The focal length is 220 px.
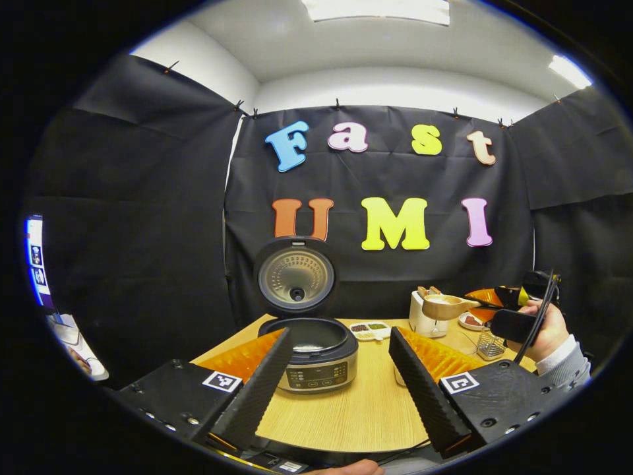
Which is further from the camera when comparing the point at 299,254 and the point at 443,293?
the point at 443,293

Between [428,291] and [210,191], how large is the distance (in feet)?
3.58

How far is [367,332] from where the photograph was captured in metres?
0.68

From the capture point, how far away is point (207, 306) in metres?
0.88

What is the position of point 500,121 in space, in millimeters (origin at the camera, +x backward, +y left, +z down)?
(-781, -1180, -928)

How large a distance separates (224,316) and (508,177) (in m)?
1.74

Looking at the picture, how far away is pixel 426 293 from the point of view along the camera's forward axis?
0.64m

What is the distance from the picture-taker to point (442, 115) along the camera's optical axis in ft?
2.98

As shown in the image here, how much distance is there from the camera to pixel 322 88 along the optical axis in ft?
3.72

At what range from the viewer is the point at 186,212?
824 millimetres

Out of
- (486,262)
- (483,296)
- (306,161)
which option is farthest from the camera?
(306,161)

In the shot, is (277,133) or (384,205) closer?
(384,205)

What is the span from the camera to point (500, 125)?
76.8 cm

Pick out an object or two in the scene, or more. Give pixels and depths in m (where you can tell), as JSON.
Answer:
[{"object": "desk", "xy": [364, 409]}, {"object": "rice cooker", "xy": [318, 359], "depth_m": 0.325}]

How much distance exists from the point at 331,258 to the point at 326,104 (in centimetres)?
116.8

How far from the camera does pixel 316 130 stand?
3.456ft

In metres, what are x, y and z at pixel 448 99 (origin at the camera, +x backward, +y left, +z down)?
(-0.945, -0.864, -1.129)

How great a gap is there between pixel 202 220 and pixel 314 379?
2.923 feet
